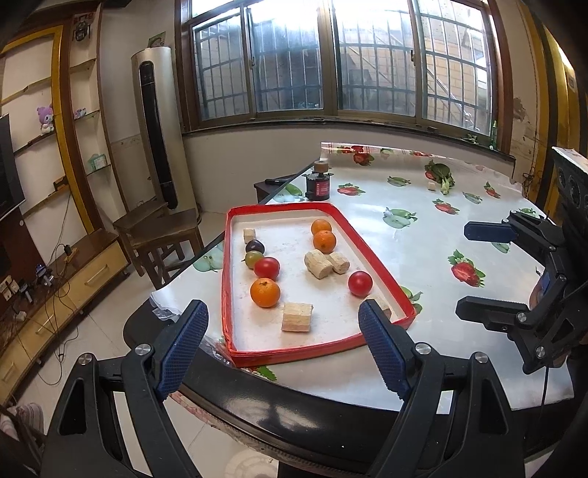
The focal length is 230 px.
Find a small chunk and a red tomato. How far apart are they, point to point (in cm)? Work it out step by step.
Small chunk: at (297, 314), depth ≈ 22.0 cm
Red tomato: at (360, 282), depth ≈ 26.2 cm
Difference in the image plane ≈ 8.3 cm
Depth difference = 26.2 - 22.0 = 4.2 cm
Straight-line distance = sqrt(difference in the image plane^2 + depth difference^2) = sqrt(8.3^2 + 4.2^2) = 9.3 cm
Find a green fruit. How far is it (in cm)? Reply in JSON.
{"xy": [252, 256], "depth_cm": 31.3}
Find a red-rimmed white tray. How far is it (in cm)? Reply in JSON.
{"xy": [256, 341], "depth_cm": 22.3}
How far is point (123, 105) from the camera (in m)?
1.396
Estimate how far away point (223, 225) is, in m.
2.058
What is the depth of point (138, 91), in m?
1.260
